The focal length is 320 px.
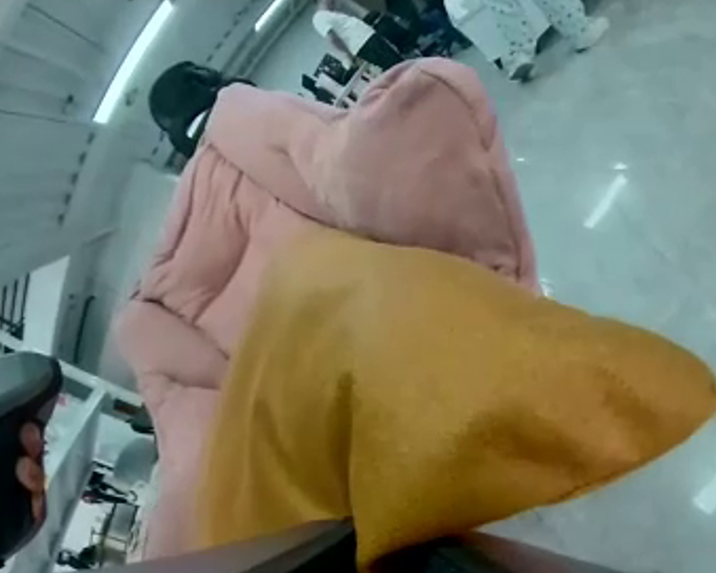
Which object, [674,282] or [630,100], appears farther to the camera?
[630,100]

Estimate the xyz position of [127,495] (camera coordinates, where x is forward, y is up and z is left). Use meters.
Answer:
(1.025, -0.829, 1.020)

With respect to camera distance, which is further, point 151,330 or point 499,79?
point 499,79

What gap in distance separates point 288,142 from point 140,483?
4.828 ft

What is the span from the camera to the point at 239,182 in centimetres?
66.3

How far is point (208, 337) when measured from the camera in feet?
2.236

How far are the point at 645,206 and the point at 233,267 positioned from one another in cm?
97.4

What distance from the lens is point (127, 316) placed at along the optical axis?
0.704 meters

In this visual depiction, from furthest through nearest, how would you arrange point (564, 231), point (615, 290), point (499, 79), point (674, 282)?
point (499, 79) > point (564, 231) > point (615, 290) > point (674, 282)

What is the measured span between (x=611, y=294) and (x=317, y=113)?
68.1cm

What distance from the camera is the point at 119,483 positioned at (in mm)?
1084

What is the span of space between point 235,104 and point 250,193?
0.574 ft

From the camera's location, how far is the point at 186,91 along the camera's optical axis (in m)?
0.908

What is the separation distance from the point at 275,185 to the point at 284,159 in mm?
76

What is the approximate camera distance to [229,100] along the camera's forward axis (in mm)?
607

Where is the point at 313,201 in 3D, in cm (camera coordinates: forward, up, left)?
(55.4, 14.5, 7.6)

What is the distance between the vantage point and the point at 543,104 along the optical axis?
128.9 centimetres

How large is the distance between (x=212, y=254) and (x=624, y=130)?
1.202 metres

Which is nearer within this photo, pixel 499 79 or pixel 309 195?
pixel 309 195

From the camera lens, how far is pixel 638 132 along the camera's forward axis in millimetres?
735

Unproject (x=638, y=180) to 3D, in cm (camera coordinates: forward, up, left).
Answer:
(66.9, 31.8, -71.7)

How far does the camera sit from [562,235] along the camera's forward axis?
2.676 ft

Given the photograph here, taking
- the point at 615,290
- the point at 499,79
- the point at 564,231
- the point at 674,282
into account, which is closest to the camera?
the point at 674,282
